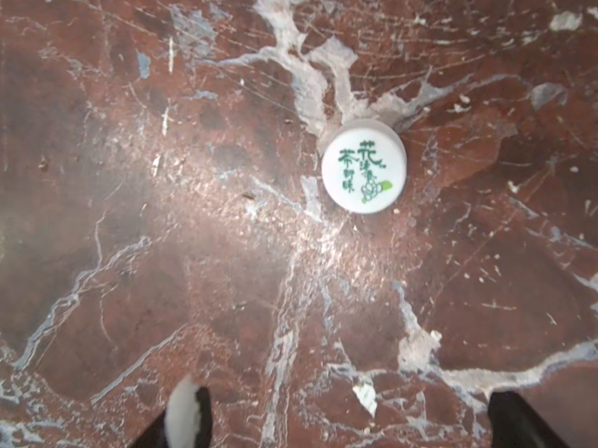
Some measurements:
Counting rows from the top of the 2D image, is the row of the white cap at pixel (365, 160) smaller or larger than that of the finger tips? smaller
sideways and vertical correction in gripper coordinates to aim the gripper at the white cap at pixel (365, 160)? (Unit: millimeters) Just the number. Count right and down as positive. (5, -30)
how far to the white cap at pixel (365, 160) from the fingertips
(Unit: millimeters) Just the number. 71
